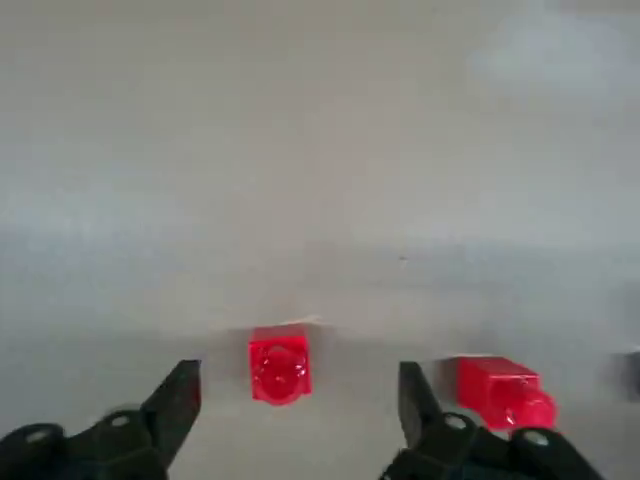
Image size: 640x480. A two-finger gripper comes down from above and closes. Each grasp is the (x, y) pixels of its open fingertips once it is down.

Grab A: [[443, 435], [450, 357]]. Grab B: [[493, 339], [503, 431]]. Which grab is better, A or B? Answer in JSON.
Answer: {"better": "B", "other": "misses"}

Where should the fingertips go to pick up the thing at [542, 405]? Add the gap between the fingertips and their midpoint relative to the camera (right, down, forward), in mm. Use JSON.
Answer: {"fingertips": [[473, 431], [527, 347]], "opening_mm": 58, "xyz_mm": [104, 83, 223]}

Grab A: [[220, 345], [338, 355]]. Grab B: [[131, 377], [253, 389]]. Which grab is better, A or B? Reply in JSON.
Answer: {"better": "A", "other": "finger_hits_object"}

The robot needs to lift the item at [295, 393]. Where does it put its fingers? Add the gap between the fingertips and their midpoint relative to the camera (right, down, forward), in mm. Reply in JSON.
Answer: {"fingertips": [[234, 365], [326, 352]], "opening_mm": 53, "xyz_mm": [-23, 65, 222]}

